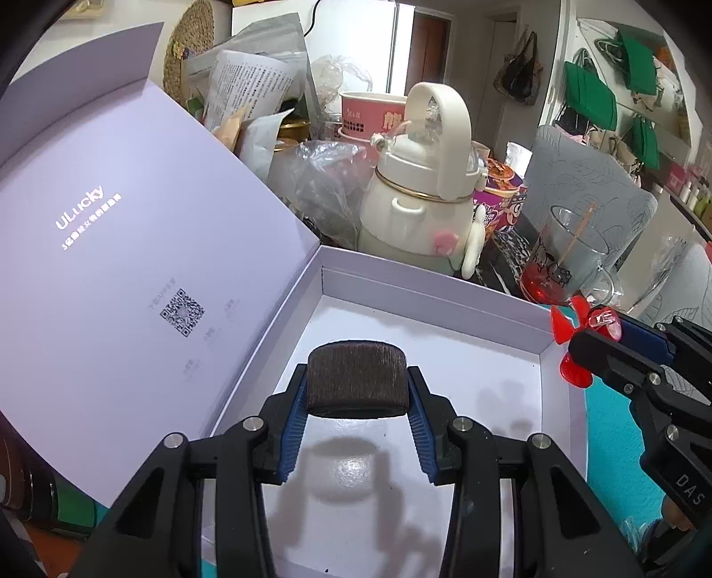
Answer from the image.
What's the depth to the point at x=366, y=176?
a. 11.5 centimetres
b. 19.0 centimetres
b
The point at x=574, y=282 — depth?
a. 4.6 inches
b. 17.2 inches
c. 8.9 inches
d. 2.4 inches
c
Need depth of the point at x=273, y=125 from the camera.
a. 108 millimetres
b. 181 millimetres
b
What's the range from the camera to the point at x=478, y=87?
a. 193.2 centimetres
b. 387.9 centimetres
a
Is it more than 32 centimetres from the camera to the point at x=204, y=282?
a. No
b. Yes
a
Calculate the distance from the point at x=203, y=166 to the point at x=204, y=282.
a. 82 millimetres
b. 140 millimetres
a
